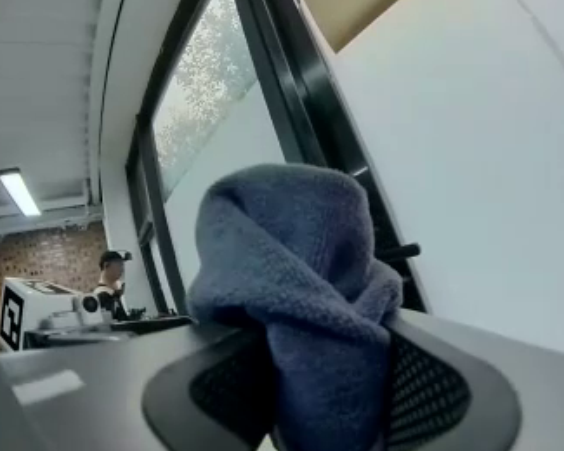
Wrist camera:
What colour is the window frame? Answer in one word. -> Black
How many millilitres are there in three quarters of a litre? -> There are 750 millilitres in three quarters of a litre.
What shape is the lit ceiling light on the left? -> Long and rectangular
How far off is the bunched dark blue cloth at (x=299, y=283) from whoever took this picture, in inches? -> ~3.0 inches
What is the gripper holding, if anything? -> A bunched blue cloth
